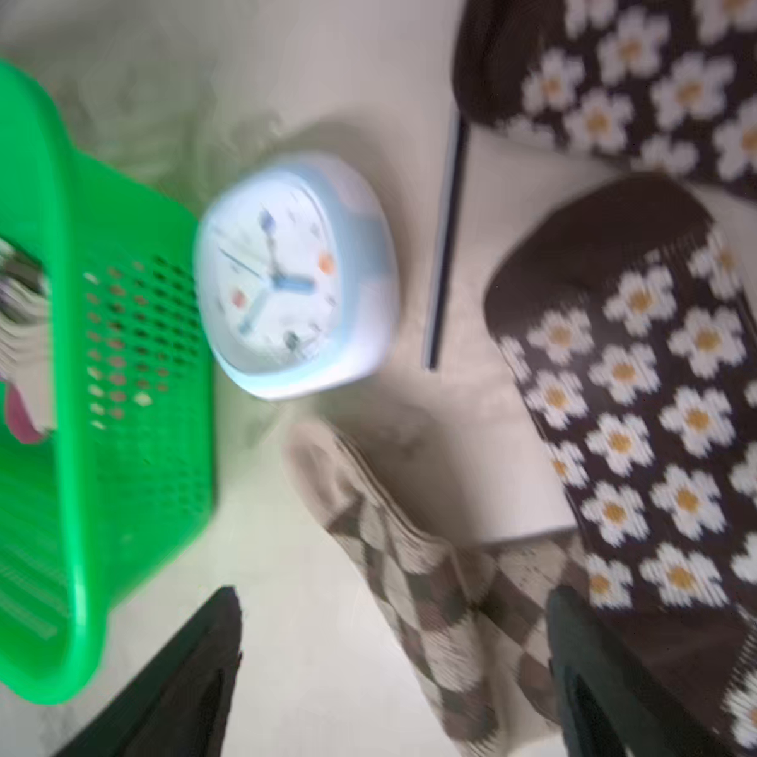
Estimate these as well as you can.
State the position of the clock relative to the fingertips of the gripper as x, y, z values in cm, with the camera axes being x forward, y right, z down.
[9.3, -4.3, -8.7]
